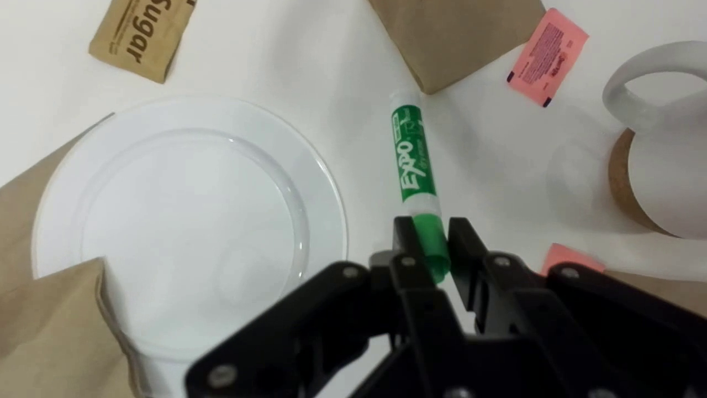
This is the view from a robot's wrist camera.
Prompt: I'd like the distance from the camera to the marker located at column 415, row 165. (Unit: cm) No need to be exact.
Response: Close to 20 centimeters.

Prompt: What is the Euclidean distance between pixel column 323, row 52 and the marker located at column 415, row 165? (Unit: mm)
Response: About 113 millimeters, straight-line.

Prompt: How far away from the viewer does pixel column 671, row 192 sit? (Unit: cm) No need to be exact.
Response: Close to 22 centimeters.

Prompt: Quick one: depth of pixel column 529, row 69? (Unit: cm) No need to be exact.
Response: Roughly 27 centimeters from the viewpoint.

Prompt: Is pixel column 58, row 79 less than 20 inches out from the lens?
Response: yes

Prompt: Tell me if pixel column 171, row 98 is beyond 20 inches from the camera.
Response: no

